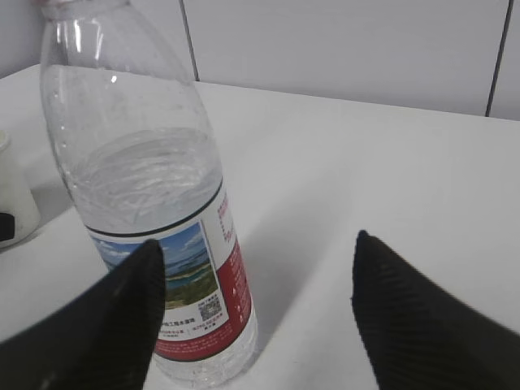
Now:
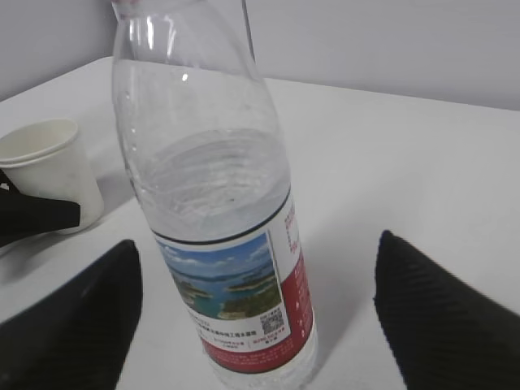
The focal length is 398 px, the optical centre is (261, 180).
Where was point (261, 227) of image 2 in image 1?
[194, 216]
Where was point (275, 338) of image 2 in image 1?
[214, 324]
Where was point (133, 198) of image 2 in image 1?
[71, 207]
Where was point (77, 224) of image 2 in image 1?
[12, 236]
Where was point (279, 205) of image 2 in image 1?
[211, 196]
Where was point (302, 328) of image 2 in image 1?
[240, 314]
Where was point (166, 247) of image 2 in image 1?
[102, 242]
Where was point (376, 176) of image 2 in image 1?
[311, 174]
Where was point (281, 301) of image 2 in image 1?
[218, 288]
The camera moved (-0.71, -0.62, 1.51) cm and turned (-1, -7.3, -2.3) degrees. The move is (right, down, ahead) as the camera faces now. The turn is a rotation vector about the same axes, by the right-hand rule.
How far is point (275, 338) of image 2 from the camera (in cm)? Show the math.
Match in image 1: (214, 324)
Lens distortion: small
Without the rotation = (214, 324) rotated by (1, 7.3, 2.3) degrees = (260, 314)
Parallax in y = 314 − 338 = -24 px
Pixels from centre = 314 − 180 = 134 px
Depth = (focal length × move down − pixels from centre × move ahead) ÷ parallax = (398 × (-0.62) − 134 × 1.51) ÷ (-24) = (-246.76 − 202.34) ÷ (-24) = -449.1 ÷ (-24) = 18.7 cm
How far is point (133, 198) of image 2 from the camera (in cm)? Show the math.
Match in image 1: (71, 207)
Lens distortion: small
Without the rotation = (71, 207) rotated by (1, 7.3, 2.3) degrees = (129, 193)
Parallax in y = 193 − 198 = -5 px, too small to triangulate
Estimated depth ≈ 41.1 cm
